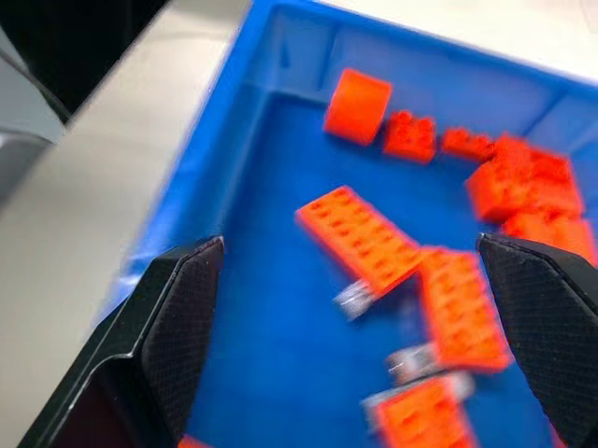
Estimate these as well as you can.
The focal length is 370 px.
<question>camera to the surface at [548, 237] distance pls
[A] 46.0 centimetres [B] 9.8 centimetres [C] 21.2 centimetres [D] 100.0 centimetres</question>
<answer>C</answer>
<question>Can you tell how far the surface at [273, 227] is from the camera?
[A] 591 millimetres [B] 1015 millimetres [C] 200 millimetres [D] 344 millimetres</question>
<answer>C</answer>
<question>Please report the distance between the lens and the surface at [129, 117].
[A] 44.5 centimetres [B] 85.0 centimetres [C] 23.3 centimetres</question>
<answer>C</answer>
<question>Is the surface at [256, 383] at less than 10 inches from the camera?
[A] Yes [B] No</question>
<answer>A</answer>
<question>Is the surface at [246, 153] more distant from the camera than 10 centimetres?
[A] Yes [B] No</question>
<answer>A</answer>
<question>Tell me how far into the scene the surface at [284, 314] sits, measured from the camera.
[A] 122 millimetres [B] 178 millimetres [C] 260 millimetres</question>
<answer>B</answer>
